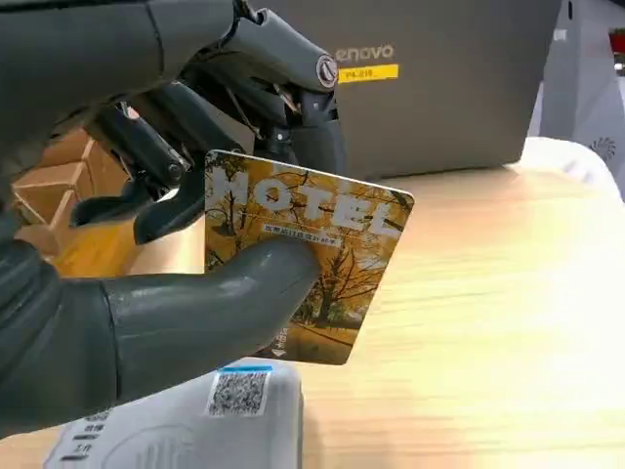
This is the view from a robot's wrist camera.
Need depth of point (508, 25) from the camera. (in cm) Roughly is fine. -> About 35 cm
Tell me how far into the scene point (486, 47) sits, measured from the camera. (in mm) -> About 364 mm
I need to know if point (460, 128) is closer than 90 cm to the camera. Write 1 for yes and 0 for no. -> 1
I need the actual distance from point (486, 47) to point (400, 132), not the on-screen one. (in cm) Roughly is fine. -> About 10 cm
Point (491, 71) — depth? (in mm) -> About 377 mm
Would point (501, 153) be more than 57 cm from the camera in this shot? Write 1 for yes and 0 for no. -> 0
